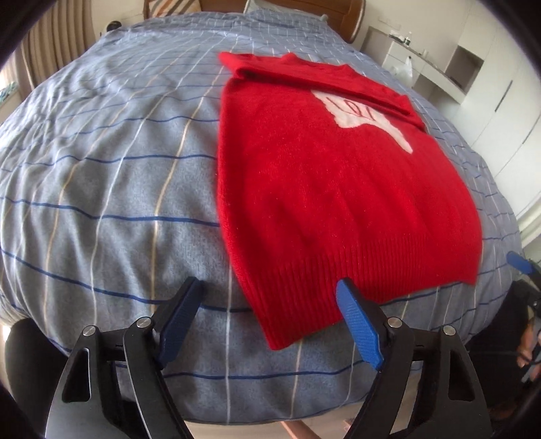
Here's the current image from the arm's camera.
dist the spot at (397, 323) to the bed at (112, 176) - 19.5 cm
direct distance the spot at (422, 288)–the spot at (239, 235) - 16.0 cm
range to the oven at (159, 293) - no oven in this image
